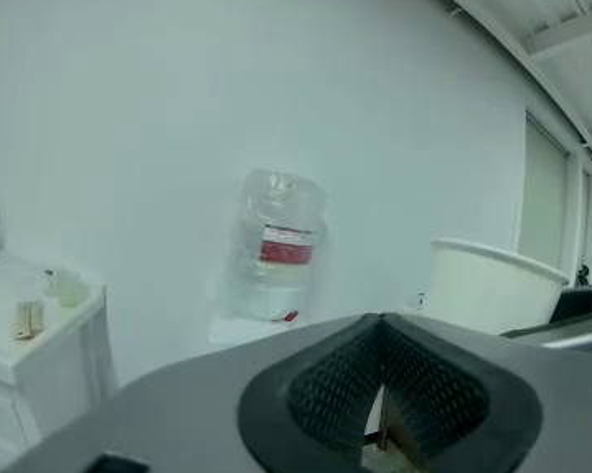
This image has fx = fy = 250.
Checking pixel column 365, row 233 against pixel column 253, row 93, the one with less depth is pixel column 253, row 93.
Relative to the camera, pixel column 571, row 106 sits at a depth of 1194 mm.
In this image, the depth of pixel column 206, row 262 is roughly 921 mm.
